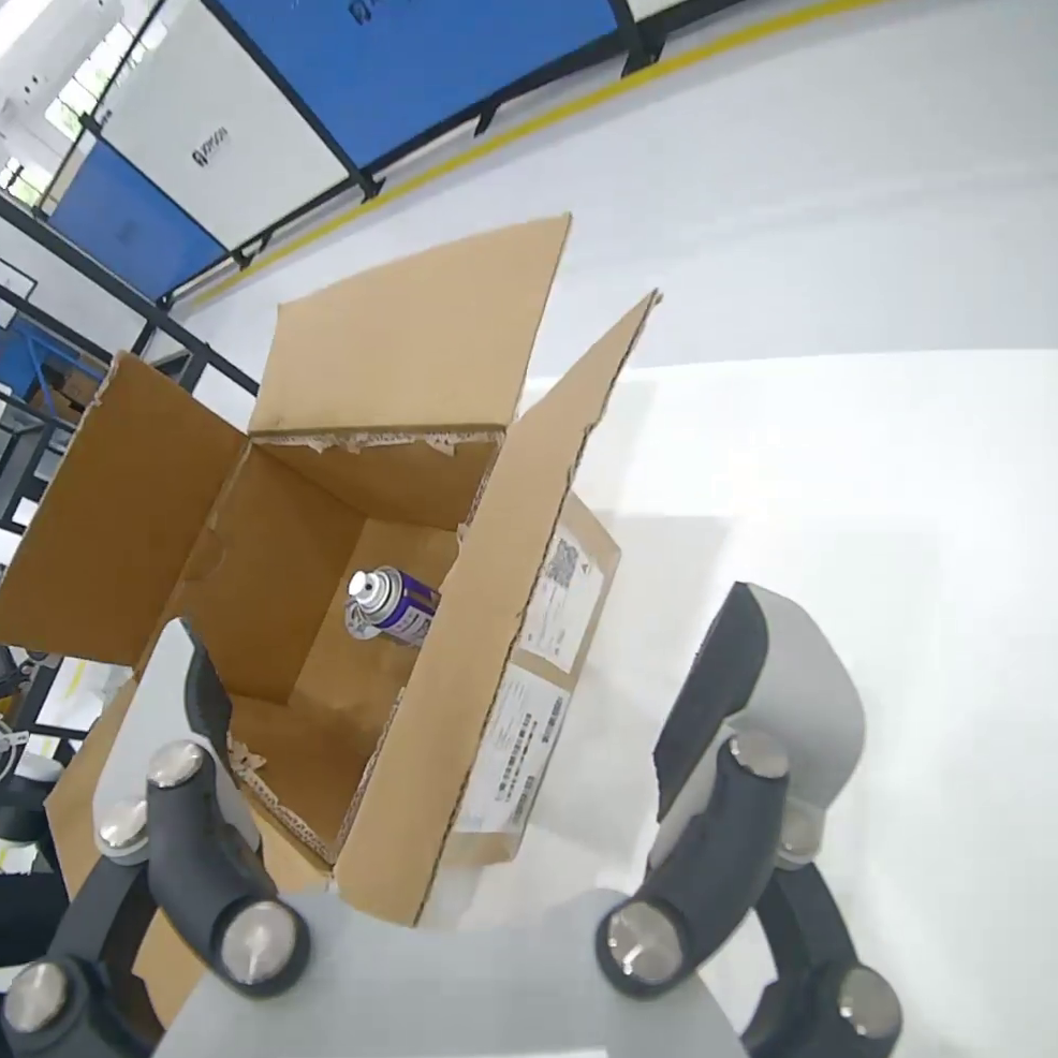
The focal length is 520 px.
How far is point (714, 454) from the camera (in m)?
0.364
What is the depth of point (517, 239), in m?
0.286
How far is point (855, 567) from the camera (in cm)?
28.9
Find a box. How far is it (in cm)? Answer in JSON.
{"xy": [385, 446], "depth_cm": 35.6}
